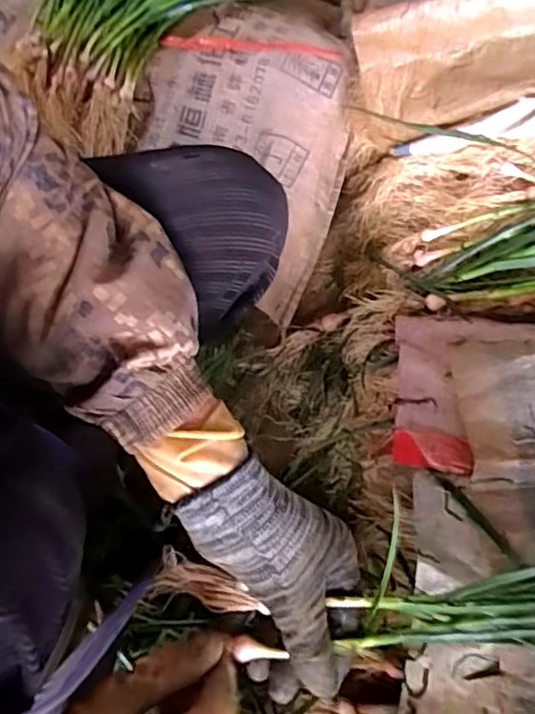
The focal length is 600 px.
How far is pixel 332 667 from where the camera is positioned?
1.203 ft

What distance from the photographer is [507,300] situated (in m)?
0.615

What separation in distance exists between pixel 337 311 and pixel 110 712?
18.03 inches

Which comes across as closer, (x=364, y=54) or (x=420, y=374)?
(x=420, y=374)

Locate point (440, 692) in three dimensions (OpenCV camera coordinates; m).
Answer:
(0.122, 0.229, 0.463)

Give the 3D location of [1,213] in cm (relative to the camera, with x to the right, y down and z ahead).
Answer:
(-13.8, -7.7, 30.1)

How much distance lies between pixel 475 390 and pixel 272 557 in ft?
0.897

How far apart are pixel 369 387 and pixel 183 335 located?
0.337 m

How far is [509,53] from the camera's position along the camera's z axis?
58.2cm

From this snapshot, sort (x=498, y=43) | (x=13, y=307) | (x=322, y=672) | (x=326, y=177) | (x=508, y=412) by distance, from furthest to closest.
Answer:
(x=326, y=177) → (x=498, y=43) → (x=508, y=412) → (x=322, y=672) → (x=13, y=307)

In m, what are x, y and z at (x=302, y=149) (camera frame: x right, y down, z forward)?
(0.040, -0.237, 0.643)

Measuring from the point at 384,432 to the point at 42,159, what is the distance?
407mm

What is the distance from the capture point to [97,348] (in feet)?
1.080

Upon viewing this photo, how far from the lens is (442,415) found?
53.5 cm

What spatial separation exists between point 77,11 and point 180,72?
15.4 centimetres

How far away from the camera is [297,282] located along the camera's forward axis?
660mm

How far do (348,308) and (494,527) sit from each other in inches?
11.02

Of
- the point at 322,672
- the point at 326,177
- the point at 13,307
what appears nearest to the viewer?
the point at 13,307

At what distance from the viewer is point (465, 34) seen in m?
0.583

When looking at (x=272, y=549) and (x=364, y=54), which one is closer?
(x=272, y=549)

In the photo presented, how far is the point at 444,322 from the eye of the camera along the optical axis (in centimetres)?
61.3

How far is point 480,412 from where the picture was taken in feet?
1.709

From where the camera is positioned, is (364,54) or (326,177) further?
(326,177)
